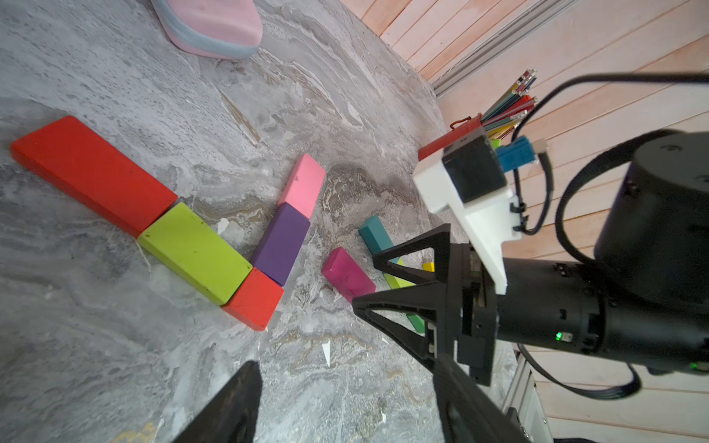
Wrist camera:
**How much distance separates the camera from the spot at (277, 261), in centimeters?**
Estimated at 19.0 cm.

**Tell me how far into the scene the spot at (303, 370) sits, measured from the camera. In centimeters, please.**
The depth is 19.6 cm.

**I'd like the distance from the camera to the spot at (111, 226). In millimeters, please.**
That's 140 mm.

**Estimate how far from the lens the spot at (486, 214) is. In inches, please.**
About 5.3 in.

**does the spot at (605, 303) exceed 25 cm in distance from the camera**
no

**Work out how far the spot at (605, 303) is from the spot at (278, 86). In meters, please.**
Just about 0.311 m.

